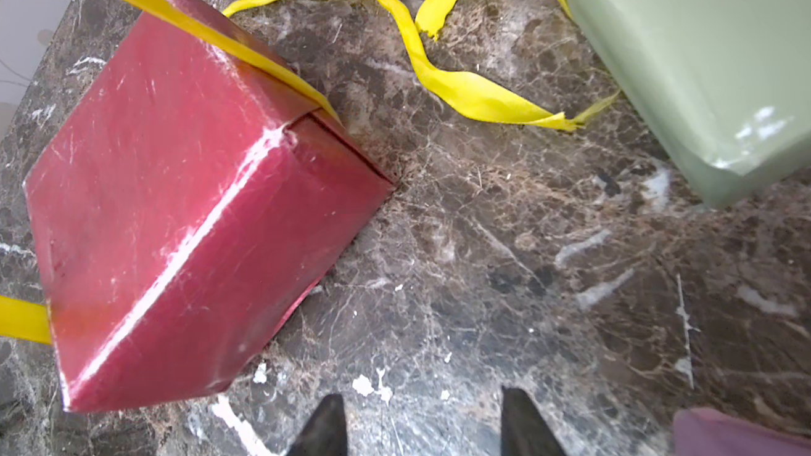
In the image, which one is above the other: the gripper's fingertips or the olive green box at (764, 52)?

The olive green box at (764, 52).

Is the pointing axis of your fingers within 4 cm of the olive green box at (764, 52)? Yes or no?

No.

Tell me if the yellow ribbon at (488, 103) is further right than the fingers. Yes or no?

Yes.

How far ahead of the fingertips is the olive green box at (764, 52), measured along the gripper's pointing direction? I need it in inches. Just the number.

1.5

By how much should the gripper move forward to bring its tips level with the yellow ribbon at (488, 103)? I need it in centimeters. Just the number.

12.3

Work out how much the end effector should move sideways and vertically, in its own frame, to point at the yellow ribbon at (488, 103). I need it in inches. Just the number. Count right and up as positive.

[1.2, 1.2]

